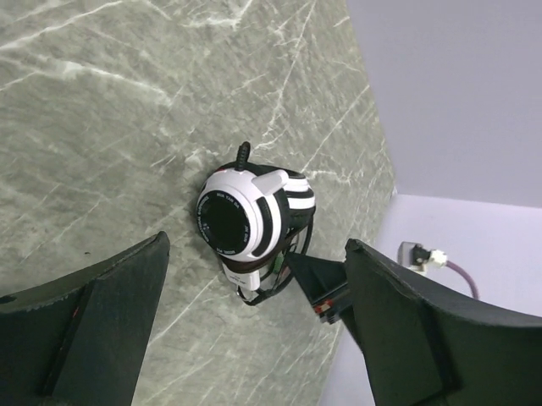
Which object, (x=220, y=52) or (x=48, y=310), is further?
(x=220, y=52)

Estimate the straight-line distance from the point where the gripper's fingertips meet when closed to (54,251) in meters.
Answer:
0.19

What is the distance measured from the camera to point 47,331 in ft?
0.23

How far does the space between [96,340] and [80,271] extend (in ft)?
0.07

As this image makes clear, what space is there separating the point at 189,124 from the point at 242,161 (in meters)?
0.07

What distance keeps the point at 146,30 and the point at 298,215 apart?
0.739ft

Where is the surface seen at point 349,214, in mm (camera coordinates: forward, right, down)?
(691, 165, 19)

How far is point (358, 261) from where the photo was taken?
13.0cm

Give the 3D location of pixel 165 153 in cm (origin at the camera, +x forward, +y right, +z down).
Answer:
(32.3, -10.2, -5.0)

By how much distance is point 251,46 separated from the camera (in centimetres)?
39.7

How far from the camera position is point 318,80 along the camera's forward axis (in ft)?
1.73

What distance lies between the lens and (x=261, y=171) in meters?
0.33

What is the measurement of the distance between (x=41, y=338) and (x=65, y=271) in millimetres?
229

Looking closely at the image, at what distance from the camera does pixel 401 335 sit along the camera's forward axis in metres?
0.09

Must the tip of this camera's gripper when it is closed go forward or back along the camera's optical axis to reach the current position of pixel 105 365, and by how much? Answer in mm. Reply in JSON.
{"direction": "back", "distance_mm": 55}

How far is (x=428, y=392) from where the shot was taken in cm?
7.4

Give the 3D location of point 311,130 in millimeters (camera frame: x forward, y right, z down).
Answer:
(531, 66, -119)

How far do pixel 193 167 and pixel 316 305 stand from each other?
0.688 ft

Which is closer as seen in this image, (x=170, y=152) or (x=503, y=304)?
(x=170, y=152)

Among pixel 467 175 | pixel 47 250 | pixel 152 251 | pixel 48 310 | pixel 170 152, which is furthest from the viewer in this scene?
pixel 467 175

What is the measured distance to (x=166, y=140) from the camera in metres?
0.32

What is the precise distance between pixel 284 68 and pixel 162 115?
0.696 feet

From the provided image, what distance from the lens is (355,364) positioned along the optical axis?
76.7cm

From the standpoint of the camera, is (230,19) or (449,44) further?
(449,44)

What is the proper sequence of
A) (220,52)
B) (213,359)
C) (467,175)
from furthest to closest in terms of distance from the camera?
1. (467,175)
2. (213,359)
3. (220,52)

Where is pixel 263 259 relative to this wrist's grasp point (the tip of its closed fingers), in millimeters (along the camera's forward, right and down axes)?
(191, 0, 38)

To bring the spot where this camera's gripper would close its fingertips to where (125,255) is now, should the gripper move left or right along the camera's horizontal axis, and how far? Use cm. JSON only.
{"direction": "left", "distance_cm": 4.4}
